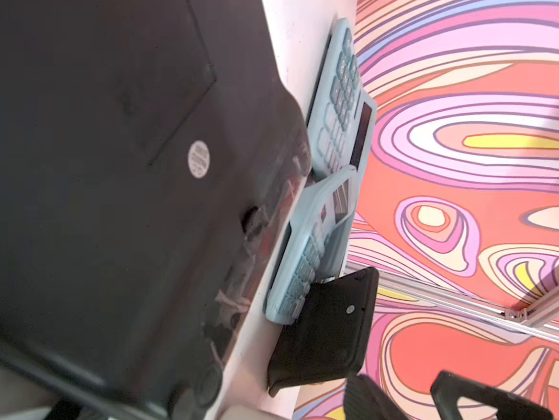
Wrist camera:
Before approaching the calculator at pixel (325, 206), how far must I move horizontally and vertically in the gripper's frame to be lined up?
Right 0.077 m, down 0.038 m
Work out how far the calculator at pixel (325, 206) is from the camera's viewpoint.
0.287 m
